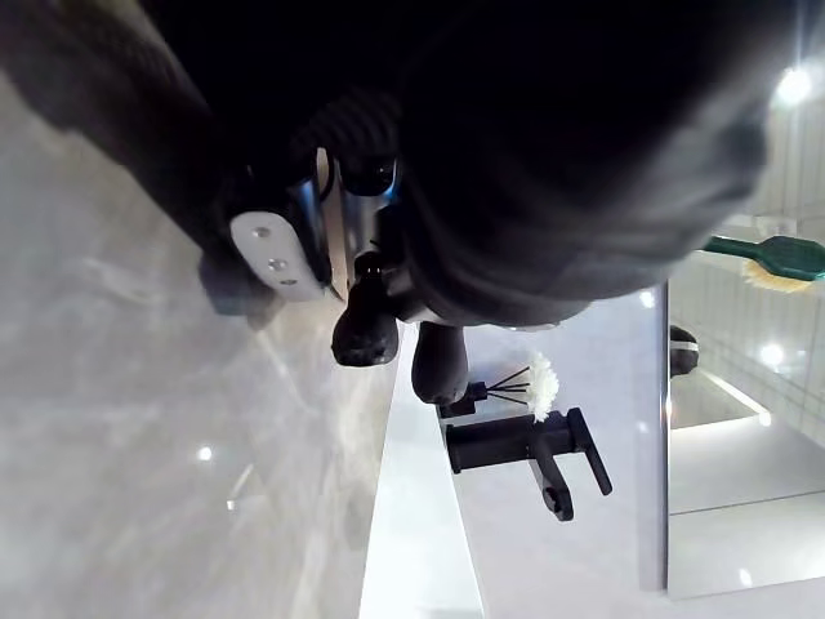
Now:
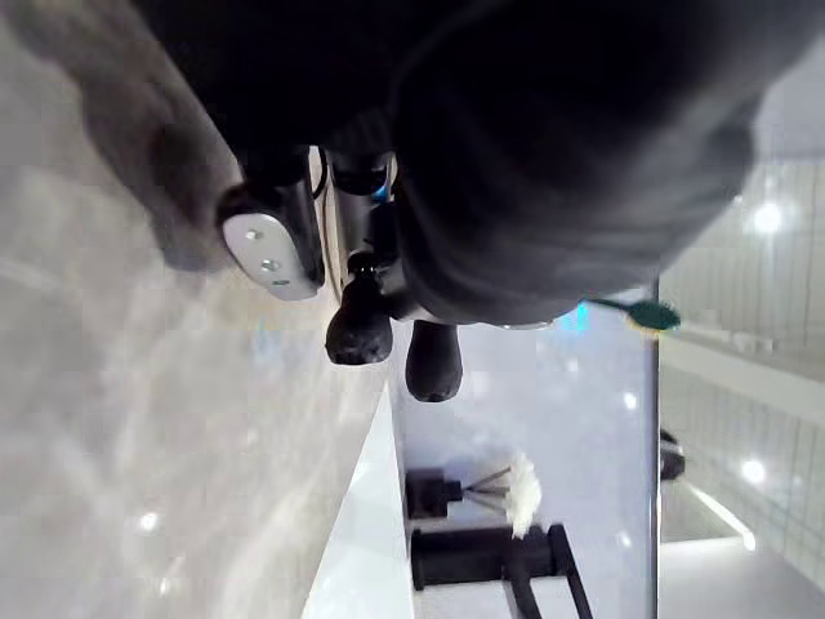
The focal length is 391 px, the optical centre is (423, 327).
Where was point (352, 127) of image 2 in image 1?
on the gripper
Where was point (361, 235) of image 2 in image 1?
on the gripper
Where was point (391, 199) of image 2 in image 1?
on the gripper
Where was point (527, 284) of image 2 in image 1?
on the gripper
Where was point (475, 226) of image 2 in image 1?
on the gripper
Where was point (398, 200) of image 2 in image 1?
on the gripper
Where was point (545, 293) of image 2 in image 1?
on the gripper
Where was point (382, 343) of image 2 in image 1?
on the gripper
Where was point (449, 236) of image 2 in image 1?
on the gripper
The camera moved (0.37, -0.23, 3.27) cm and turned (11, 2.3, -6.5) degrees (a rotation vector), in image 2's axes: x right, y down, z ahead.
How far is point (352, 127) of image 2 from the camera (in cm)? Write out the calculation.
In image 1: it moves with the camera, so can't triangulate
Depth ≈ 7.5 cm
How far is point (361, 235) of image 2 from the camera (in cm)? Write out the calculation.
In image 1: it moves with the camera, so can't triangulate
Depth ≈ 11.1 cm
